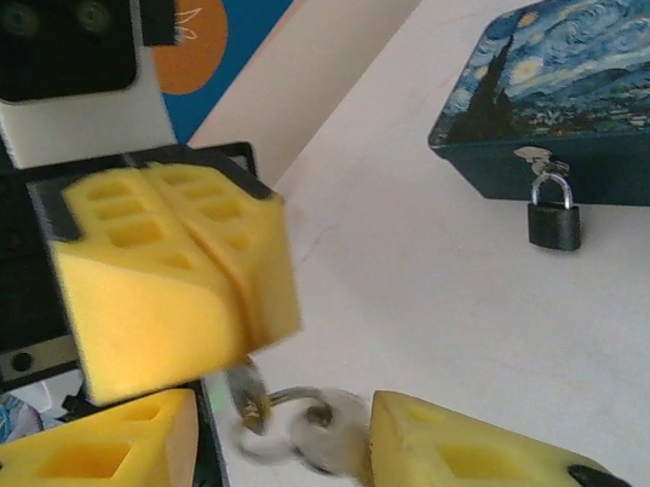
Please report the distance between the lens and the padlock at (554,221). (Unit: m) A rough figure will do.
0.30 meters.
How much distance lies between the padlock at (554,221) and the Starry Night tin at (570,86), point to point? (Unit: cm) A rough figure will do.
8 centimeters.
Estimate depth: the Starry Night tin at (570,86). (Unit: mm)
282 millimeters.
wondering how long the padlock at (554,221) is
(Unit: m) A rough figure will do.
0.05 meters.
